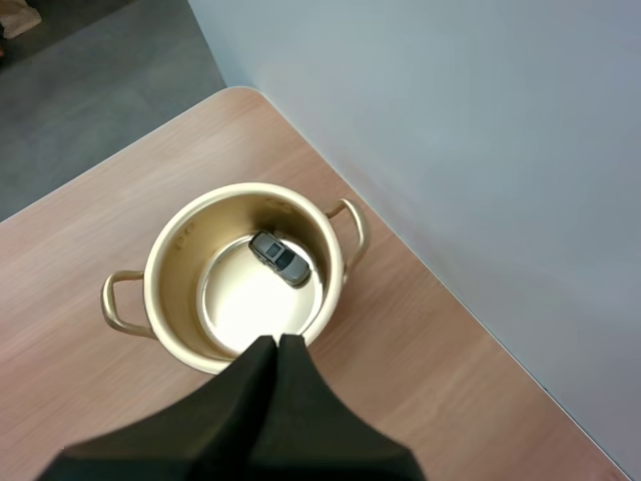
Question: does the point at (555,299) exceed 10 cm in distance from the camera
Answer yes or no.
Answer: yes

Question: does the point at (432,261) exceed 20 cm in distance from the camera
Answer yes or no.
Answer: yes

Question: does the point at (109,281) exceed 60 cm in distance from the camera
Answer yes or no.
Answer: no

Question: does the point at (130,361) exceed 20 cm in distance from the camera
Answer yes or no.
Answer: yes

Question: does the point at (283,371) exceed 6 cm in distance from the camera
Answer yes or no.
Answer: yes

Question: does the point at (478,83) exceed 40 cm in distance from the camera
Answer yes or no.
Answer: no

